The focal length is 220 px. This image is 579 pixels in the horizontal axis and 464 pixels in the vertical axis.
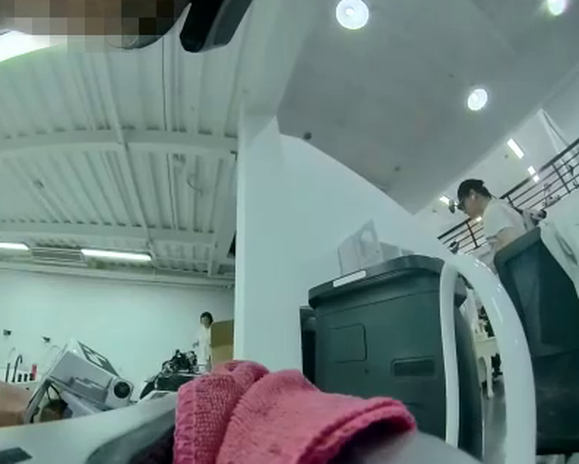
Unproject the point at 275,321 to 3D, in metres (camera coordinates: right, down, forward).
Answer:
(-0.046, 0.353, 0.837)

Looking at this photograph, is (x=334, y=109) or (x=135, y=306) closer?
(x=135, y=306)

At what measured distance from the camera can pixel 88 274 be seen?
3012 mm

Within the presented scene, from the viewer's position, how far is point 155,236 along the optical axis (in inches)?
121.70

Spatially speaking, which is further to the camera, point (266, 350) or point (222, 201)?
point (222, 201)

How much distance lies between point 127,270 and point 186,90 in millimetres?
3399

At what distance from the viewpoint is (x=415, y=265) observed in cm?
63.3

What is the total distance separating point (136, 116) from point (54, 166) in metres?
1.403

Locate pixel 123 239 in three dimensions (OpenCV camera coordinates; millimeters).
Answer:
(-2652, 12, 2954)

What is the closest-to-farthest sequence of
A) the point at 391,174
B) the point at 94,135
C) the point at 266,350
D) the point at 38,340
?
1. the point at 266,350
2. the point at 94,135
3. the point at 38,340
4. the point at 391,174

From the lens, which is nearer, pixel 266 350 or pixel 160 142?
pixel 266 350

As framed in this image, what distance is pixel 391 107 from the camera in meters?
3.936

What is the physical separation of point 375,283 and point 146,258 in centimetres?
383.3

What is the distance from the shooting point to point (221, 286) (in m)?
3.980

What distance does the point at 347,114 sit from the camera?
4.098 meters

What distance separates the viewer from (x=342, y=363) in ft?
2.302

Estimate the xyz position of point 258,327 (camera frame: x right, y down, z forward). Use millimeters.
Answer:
(-112, 366, 798)

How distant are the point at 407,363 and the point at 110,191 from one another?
3.357m

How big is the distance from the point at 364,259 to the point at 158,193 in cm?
255.6

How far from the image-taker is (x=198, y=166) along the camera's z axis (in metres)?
2.377

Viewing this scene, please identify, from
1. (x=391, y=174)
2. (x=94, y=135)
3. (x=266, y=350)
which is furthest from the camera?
(x=391, y=174)

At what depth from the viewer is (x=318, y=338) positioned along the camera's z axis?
83.7 centimetres

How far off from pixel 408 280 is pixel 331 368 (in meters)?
0.410
